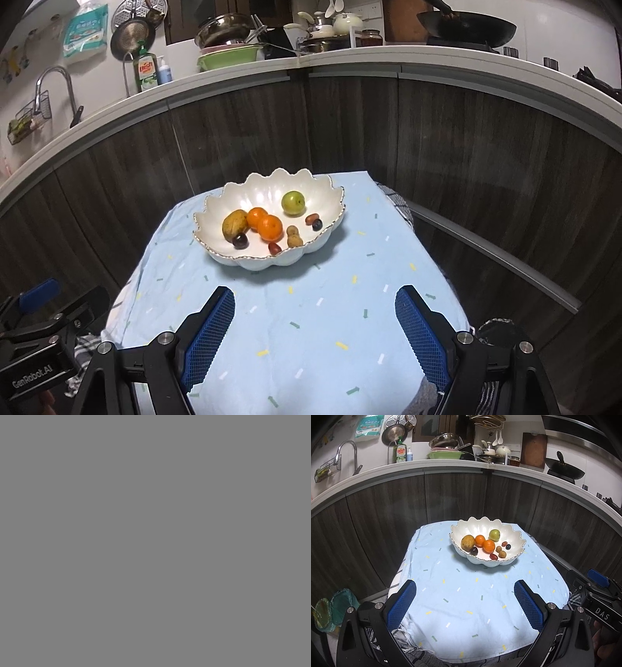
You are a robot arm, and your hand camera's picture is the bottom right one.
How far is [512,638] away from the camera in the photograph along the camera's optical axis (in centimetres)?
19.8

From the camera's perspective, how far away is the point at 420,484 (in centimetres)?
49.8

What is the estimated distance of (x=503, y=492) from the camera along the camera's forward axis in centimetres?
67.2

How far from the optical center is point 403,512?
20.35 inches

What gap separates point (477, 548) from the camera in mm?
452

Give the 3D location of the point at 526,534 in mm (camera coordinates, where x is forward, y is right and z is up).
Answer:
(589, 337, 70)

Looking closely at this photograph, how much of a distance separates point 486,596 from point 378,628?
29.2cm

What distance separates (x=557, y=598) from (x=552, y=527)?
0.390 meters

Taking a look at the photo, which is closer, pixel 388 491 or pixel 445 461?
pixel 388 491

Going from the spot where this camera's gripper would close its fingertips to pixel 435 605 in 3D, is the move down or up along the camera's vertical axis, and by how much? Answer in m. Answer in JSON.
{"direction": "down", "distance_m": 0.113}

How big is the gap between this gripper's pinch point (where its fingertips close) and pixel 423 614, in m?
0.199

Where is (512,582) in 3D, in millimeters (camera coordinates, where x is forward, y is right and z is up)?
(336, 147, -112)

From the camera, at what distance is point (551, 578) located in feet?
1.105

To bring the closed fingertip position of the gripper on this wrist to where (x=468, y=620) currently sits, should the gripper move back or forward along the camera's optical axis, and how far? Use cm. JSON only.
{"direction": "forward", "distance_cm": 11.1}

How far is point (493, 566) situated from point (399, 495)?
0.507 meters

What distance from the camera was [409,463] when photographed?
15.21 inches

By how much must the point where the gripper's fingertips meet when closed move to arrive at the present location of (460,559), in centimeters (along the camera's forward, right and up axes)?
(27.7, -1.6, -1.1)

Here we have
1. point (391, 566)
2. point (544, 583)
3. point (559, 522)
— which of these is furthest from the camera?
point (391, 566)

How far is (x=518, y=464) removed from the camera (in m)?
0.853

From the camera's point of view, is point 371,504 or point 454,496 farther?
point 454,496

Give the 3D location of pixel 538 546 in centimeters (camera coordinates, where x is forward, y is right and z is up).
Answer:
(49.8, 35.4, 0.1)

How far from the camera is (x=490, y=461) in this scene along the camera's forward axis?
1.020m

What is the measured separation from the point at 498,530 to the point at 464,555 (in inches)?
9.58

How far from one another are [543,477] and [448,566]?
1.939ft

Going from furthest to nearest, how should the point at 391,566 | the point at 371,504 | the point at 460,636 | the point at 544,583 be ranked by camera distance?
the point at 391,566 → the point at 371,504 → the point at 544,583 → the point at 460,636

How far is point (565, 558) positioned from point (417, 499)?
845 mm
